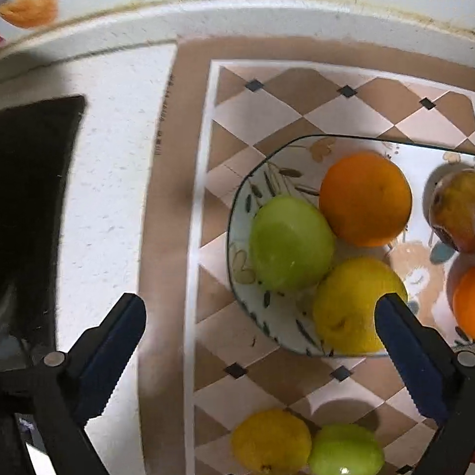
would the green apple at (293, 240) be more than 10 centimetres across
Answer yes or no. No
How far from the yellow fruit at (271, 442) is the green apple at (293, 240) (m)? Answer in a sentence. distance from the green apple at (293, 240) to the yellow fruit at (271, 442) is roughly 0.139 metres
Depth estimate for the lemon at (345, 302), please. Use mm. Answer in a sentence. From the viewpoint of this photo, the lemon at (345, 302) is 158 millimetres away.
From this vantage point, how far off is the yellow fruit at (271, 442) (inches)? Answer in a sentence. Seen from the camera, the yellow fruit at (271, 442) lies at a depth of 6.2 inches.
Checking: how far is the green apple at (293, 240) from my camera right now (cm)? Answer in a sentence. Seen from the camera, the green apple at (293, 240) lies at a depth of 17.3 centimetres.
